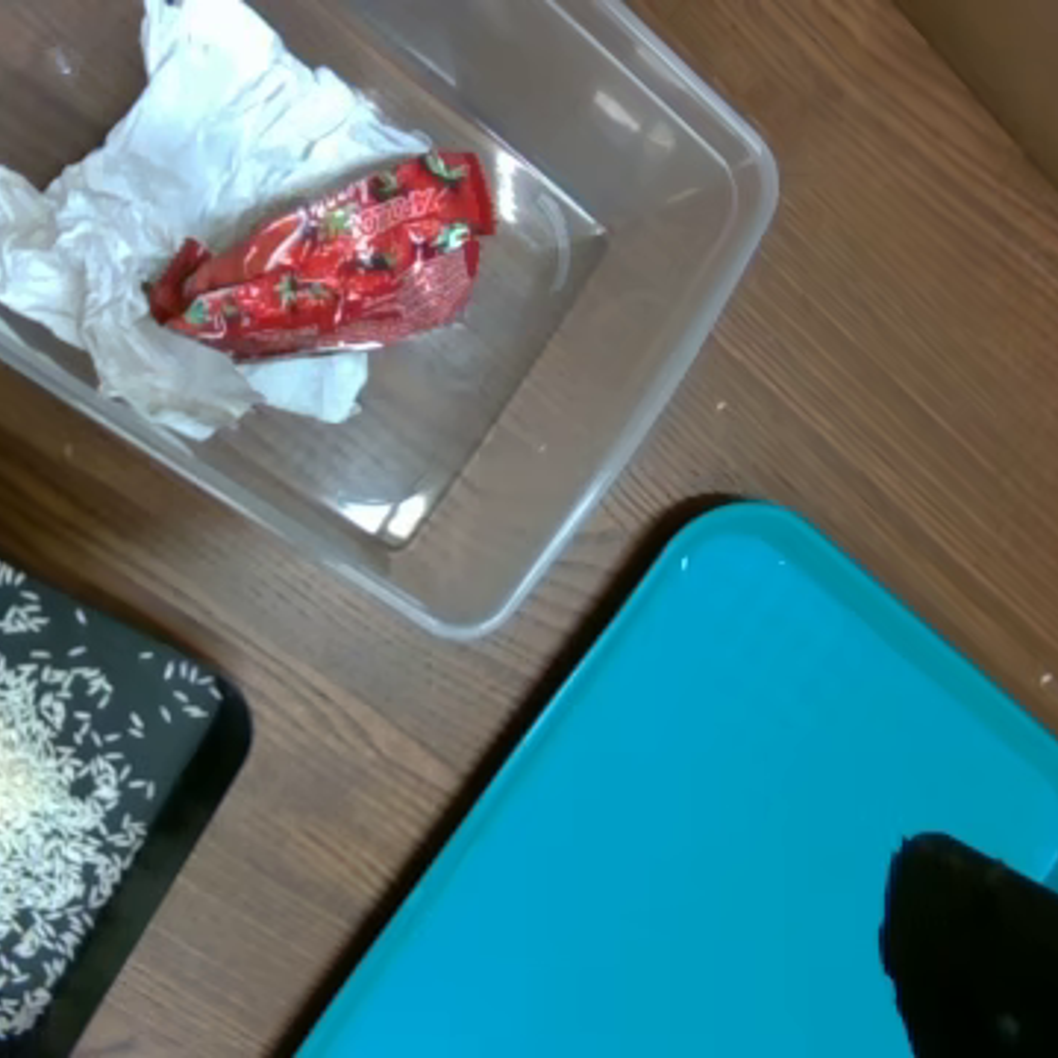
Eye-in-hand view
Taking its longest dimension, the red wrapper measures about 4.4 inches.
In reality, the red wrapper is 1.9 inches wide.
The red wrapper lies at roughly 12.1 inches from the camera.
